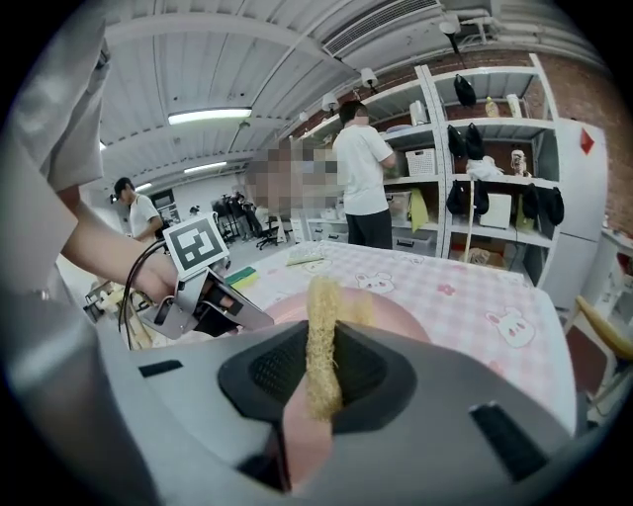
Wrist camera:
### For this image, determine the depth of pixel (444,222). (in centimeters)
104.5 cm

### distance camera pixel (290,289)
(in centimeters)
33.6 cm

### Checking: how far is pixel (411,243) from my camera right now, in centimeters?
126.6 cm

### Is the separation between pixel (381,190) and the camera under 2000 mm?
yes

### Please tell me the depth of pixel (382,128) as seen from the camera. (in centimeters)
155.8 cm

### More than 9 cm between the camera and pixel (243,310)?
yes

